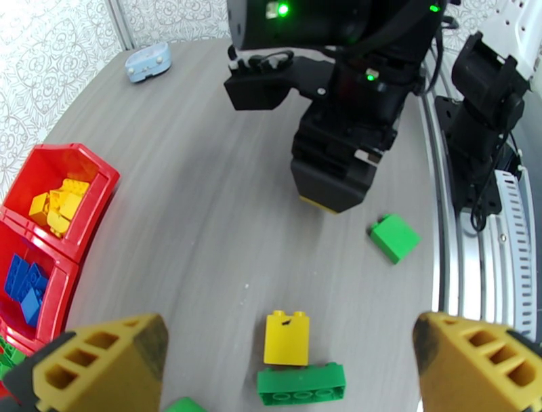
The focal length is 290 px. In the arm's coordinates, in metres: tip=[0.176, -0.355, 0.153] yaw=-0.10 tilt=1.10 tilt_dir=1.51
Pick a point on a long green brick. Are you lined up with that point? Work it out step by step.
Long green brick: at (301, 385)
Going straight down, the gripper lands at: (298, 354)
Error right in the picture ≈ 0.001 m
Error up in the picture ≈ -0.024 m
Picture right, in the arm's axes = (cos(yaw), sin(yaw)) = (cos(-0.10), sin(-0.10)) = (0.995, -0.100)
Picture up, in the arm's axes = (-sin(yaw), cos(yaw)) = (0.100, 0.995)
Move = error right × picture right + error up × picture up = 0.001 × (0.995, -0.100) + (-0.024) × (0.100, 0.995) = (-0.001, -0.024) m
Target = tip + move = (0.176, -0.355) + (-0.001, -0.024) = (0.175, -0.379) m
Distance to move = √((-0.001)² + (-0.024)²) = 0.024 m
Lined up (within 0.02 m)? 0.024 ≥ 0.02, so no
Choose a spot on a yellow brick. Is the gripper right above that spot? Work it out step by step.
Yellow brick: at (286, 337)
Going straight down, the gripper lands at: (298, 354)
Error right in the picture ≈ -0.008 m
Error up in the picture ≈ 0.013 m
Picture right, in the arm's axes = (cos(yaw), sin(yaw)) = (cos(-0.10), sin(-0.10)) = (0.995, -0.100)
Picture up, in the arm's axes = (-sin(yaw), cos(yaw)) = (0.100, 0.995)
Move = error right × picture right + error up × picture up = -0.008 × (0.995, -0.100) + 0.013 × (0.100, 0.995) = (-0.007, 0.014) m
Target = tip + move = (0.176, -0.355) + (-0.007, 0.014) = (0.169, -0.341) m
Distance to move = √((-0.007)² + 0.014²) = 0.016 m
Lined up (within 0.02 m)? 0.016 < 0.02, so yes
